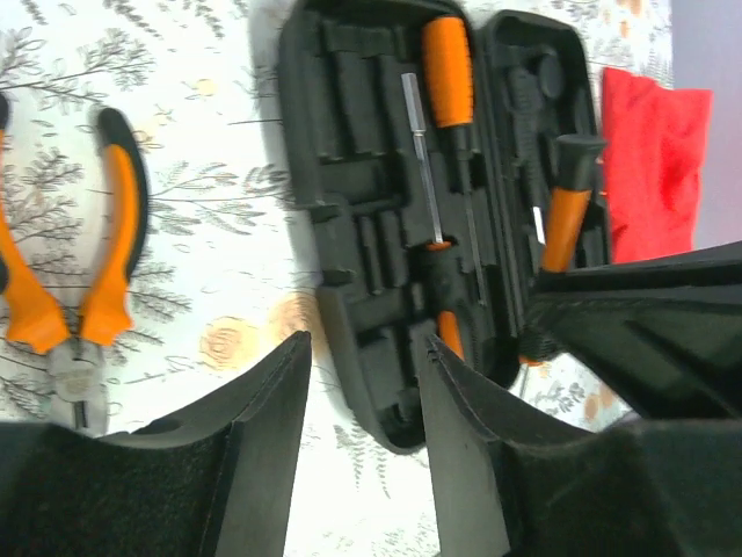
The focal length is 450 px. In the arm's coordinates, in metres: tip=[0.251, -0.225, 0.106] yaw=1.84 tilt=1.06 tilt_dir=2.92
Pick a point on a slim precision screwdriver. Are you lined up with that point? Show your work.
Slim precision screwdriver: at (444, 281)
Where the gripper would land if it went straight down: (240, 322)
Offset right in the image ≈ 0.116 m
Offset up in the image ≈ 0.021 m
Image right, in the arm's axes = (cos(yaw), sin(yaw)) = (cos(1.84), sin(1.84)) = (-0.266, 0.964)
Image up, in the arm's axes = (-sin(yaw), cos(yaw)) = (-0.964, -0.266)
Move = offset right · image right + offset up · image up = 0.116 · (-0.266, 0.964) + 0.021 · (-0.964, -0.266) = (-0.051, 0.106) m
New position = tip + move = (0.251, -0.225) + (-0.051, 0.106) = (0.200, -0.119) m
Distance to move = √((-0.051)² + 0.106²) = 0.118 m
Lined up (within 0.02 m)? 0.118 ≥ 0.02, so no
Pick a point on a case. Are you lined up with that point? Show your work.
Case: at (346, 55)
Where the gripper would land if it went straight down: (240, 322)
Offset right in the image ≈ 0.044 m
Offset up in the image ≈ 0.136 m
Image right, in the arm's axes = (cos(yaw), sin(yaw)) = (cos(1.84), sin(1.84)) = (-0.266, 0.964)
Image up, in the arm's axes = (-sin(yaw), cos(yaw)) = (-0.964, -0.266)
Move = offset right · image right + offset up · image up = 0.044 · (-0.266, 0.964) + 0.136 · (-0.964, -0.266) = (-0.143, 0.006) m
New position = tip + move = (0.251, -0.225) + (-0.143, 0.006) = (0.108, -0.219) m
Distance to move = √((-0.143)² + 0.006²) = 0.143 m
Lined up (within 0.02 m)? 0.143 ≥ 0.02, so no
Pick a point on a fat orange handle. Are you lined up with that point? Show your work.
Fat orange handle: at (446, 57)
Where the gripper would land if it went straight down: (240, 322)
Offset right in the image ≈ 0.113 m
Offset up in the image ≈ 0.154 m
Image right, in the arm's axes = (cos(yaw), sin(yaw)) = (cos(1.84), sin(1.84)) = (-0.266, 0.964)
Image up, in the arm's axes = (-sin(yaw), cos(yaw)) = (-0.964, -0.266)
Move = offset right · image right + offset up · image up = 0.113 · (-0.266, 0.964) + 0.154 · (-0.964, -0.266) = (-0.179, 0.068) m
New position = tip + move = (0.251, -0.225) + (-0.179, 0.068) = (0.072, -0.157) m
Distance to move = √((-0.179)² + 0.068²) = 0.191 m
Lined up (within 0.02 m)? 0.191 ≥ 0.02, so no
